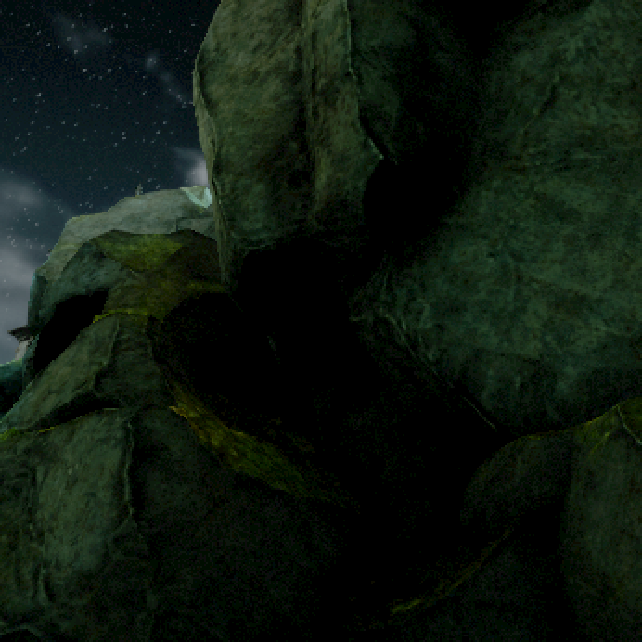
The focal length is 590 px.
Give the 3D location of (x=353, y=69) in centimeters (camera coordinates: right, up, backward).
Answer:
(34, 250, -586)

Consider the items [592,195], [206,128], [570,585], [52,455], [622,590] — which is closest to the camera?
[622,590]

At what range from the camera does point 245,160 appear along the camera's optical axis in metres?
6.78

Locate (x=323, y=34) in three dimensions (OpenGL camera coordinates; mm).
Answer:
(49, 3156, -6513)

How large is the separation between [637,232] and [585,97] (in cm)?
176

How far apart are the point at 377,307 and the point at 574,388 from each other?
6.20ft

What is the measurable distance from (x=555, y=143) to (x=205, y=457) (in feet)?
14.6

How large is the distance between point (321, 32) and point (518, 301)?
12.5 feet

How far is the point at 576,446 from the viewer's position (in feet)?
12.3

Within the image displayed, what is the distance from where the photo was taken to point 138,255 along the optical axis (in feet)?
28.8

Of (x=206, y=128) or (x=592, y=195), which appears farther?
(x=206, y=128)

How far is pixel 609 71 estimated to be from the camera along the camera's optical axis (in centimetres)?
594

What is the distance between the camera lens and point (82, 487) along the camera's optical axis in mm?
5134

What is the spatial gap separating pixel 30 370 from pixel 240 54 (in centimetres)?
535

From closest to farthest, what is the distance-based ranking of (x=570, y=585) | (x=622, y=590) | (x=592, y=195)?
(x=622, y=590), (x=570, y=585), (x=592, y=195)

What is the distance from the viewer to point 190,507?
193 inches

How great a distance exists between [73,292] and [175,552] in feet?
16.1

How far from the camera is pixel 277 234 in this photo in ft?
20.2

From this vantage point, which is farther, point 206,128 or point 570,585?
point 206,128

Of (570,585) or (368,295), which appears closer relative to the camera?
(570,585)

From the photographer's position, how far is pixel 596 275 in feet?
15.9

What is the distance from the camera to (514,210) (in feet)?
18.0

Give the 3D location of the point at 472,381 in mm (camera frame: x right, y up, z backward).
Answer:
(1241, -486, -4758)
